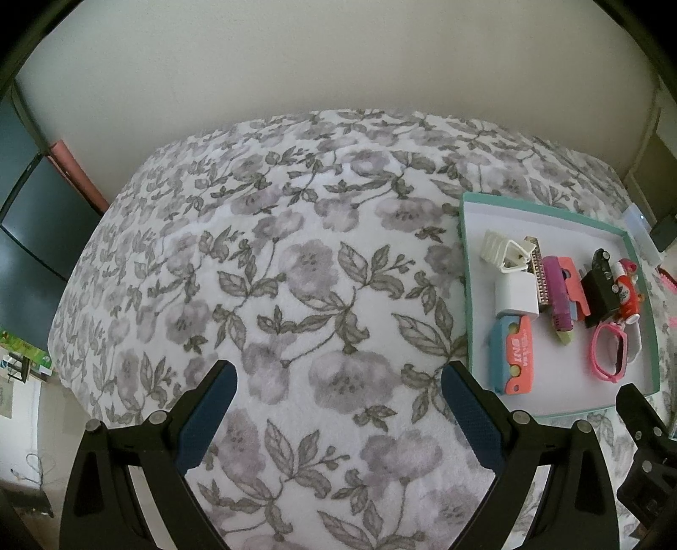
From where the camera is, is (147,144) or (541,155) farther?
(147,144)

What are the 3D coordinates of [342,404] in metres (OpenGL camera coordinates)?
(0.004, -0.099, -0.212)

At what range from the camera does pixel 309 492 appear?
177 mm

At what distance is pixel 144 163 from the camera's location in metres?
0.581

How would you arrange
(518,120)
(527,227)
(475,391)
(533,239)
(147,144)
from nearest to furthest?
1. (475,391)
2. (533,239)
3. (527,227)
4. (518,120)
5. (147,144)

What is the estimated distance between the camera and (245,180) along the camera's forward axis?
38.3 centimetres

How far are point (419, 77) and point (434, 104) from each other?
6.7 centimetres

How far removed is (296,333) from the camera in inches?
9.79

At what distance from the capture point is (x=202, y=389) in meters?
0.078

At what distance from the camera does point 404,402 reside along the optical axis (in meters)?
0.203

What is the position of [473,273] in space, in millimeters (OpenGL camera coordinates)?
(139, 17, -240)

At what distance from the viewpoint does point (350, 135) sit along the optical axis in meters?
0.389

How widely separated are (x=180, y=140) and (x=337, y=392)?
794 mm

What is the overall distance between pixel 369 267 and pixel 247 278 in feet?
0.456

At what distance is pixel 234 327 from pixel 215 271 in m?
0.087

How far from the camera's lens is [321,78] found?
41.2 cm

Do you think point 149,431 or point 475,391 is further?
point 475,391
